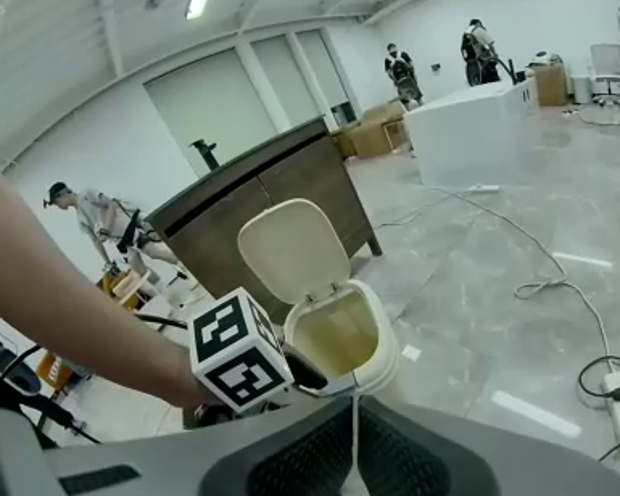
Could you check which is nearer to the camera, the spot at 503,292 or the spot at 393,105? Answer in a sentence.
Weighing the spot at 503,292 against the spot at 393,105 for camera distance, the nearer is the spot at 503,292.
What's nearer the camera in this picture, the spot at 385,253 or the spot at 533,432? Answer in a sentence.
For the spot at 385,253 versus the spot at 533,432, closer to the camera is the spot at 533,432.
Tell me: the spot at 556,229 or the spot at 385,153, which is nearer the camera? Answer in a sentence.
The spot at 556,229 and the spot at 385,153 differ in depth, and the closer of them is the spot at 556,229.
